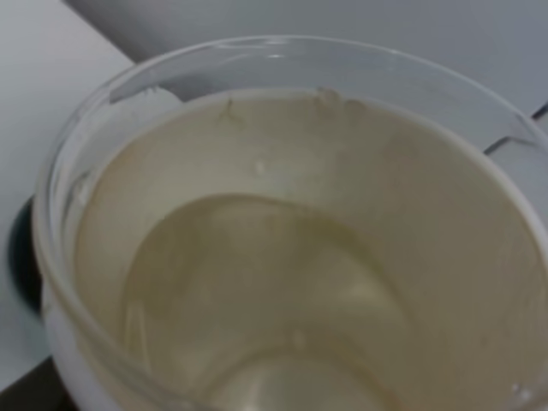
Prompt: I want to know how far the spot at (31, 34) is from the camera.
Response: Around 36.0 cm

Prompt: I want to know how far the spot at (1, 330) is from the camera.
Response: Around 26.6 cm

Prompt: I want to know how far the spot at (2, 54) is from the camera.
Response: Around 34.4 cm

